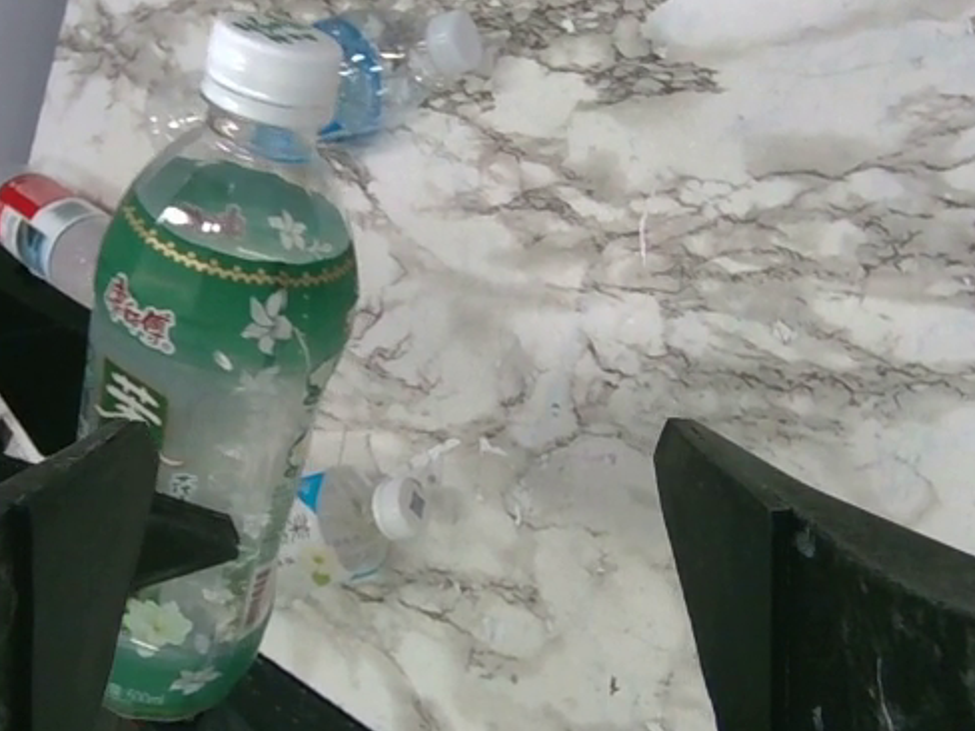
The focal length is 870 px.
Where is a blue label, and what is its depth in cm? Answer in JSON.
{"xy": [354, 124], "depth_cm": 48.6}
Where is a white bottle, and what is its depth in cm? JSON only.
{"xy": [354, 518], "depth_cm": 44.2}
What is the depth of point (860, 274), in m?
0.365
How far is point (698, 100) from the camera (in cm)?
40.9
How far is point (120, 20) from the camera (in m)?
0.660
